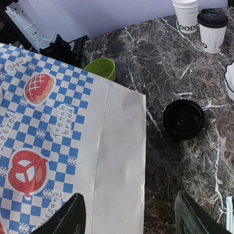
left shift needed to align gripper with the loose black lid located at (183, 118)? Answer yes or no. -> no
find the forward offset of the loose black lid located at (183, 118) from the fingertips along the approach axis
Give it in m. -> Roughly 0.256 meters ahead of the tips.
